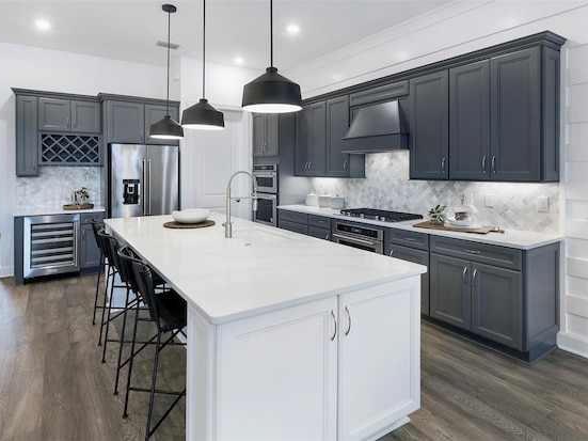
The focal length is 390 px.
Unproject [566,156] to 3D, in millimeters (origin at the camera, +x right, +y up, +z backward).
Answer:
(2123, 501, -3115)

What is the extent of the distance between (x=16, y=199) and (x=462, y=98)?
5598 millimetres

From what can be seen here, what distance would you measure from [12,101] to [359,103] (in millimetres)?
4543

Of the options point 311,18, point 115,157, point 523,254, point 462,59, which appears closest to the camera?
point 523,254

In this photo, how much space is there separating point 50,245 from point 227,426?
14.9 ft

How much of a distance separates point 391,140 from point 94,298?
12.1ft

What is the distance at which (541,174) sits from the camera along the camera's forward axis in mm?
2989

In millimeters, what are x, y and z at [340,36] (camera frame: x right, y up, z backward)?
(563, 2214, -4720)

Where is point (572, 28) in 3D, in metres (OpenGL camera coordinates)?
(2.12, 1.47, -3.04)

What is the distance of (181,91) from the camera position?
558 cm

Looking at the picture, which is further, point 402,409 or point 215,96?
point 215,96

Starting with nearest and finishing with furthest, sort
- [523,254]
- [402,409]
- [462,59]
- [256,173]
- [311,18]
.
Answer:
[402,409], [523,254], [462,59], [311,18], [256,173]

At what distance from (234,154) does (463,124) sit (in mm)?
3668

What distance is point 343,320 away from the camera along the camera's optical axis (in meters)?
1.80

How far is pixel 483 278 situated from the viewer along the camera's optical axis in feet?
10.3

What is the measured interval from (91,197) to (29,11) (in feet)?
8.27

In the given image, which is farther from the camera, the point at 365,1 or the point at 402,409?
the point at 365,1

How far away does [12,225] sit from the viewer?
5192 mm

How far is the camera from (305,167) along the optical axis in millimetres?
5571

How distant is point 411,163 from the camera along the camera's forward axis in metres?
4.06

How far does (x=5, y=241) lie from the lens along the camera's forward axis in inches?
204

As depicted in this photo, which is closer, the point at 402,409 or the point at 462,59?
the point at 402,409

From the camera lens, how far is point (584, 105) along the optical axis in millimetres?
3011
